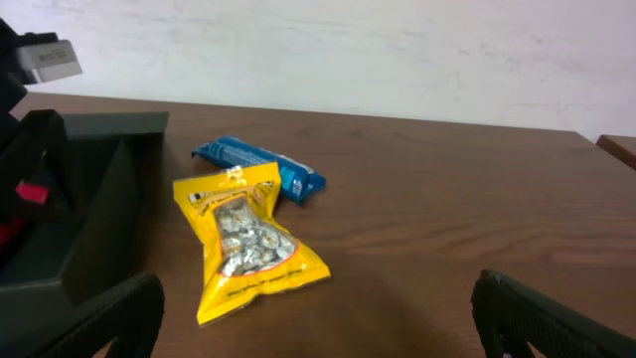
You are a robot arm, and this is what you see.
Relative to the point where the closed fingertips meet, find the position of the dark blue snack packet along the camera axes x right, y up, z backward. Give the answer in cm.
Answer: [-10.8, 6.6, -31.0]
